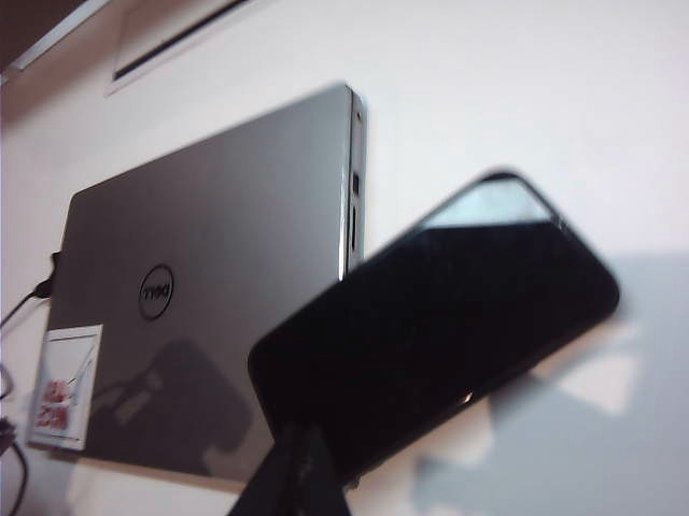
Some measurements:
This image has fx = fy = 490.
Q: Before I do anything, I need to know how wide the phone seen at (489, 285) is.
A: I'd say 78 mm.
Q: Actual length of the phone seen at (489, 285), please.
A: My estimate is 162 mm.
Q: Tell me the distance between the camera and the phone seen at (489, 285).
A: Close to 203 mm.
